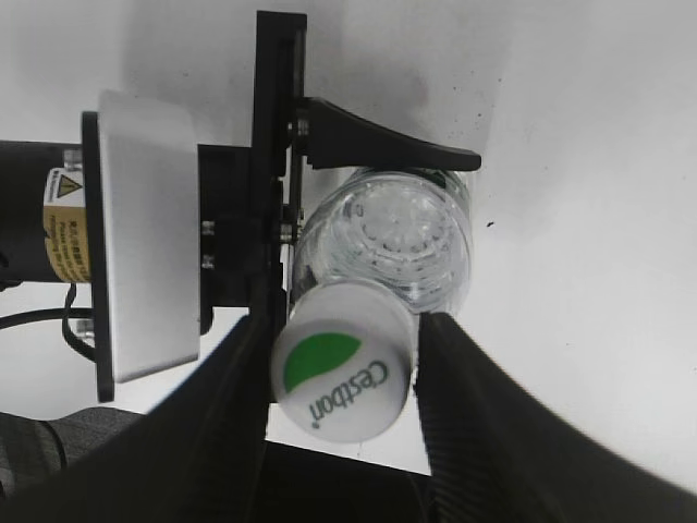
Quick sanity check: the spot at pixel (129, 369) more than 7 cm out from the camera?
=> Yes
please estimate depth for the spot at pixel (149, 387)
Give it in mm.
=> 342 mm
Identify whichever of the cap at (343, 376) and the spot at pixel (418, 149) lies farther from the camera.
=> The spot at pixel (418, 149)
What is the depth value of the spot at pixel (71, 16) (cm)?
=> 27.7 cm
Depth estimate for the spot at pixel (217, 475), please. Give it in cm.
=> 7.6 cm
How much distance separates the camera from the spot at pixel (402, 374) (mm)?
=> 113 mm
